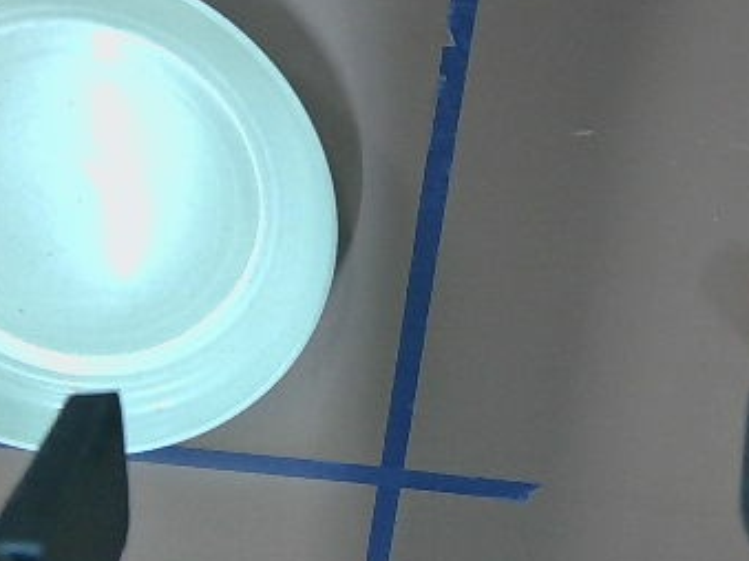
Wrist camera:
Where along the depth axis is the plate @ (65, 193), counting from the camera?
Its depth is about 0.385m.
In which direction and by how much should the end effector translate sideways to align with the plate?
0.125m left, roughly.
